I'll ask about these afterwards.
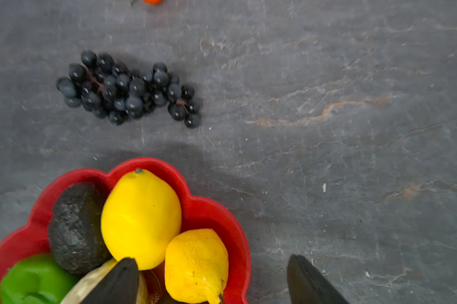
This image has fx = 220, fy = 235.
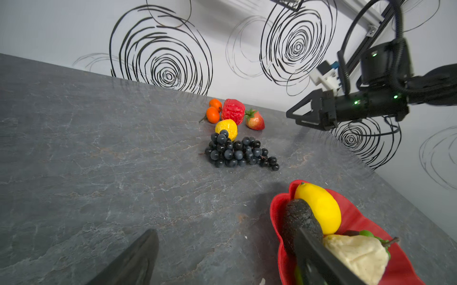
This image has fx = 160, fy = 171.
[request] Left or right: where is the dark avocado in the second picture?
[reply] Right
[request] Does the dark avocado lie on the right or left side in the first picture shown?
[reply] Left
